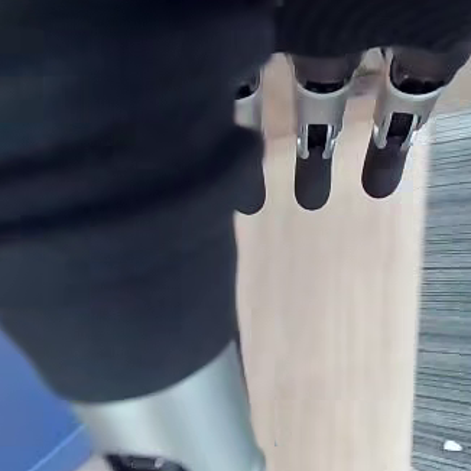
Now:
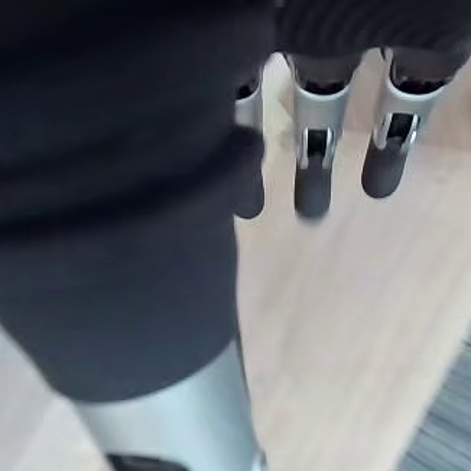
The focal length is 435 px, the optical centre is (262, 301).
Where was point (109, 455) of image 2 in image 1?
on the gripper
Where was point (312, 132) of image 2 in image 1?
on the gripper
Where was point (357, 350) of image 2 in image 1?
[344, 313]
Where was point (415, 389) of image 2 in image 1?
[400, 321]
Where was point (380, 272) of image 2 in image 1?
[334, 246]
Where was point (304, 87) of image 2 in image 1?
on the gripper
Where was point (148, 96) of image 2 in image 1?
on the gripper
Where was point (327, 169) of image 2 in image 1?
on the gripper
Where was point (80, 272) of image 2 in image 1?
on the gripper
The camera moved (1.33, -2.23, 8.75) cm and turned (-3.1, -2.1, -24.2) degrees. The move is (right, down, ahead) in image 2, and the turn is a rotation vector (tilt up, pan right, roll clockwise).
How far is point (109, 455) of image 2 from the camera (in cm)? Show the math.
Match in image 1: it moves with the camera, so can't triangulate
Depth ~ 6.1 cm
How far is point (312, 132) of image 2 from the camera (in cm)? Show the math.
Match in image 1: it moves with the camera, so can't triangulate
Depth ~ 14.9 cm
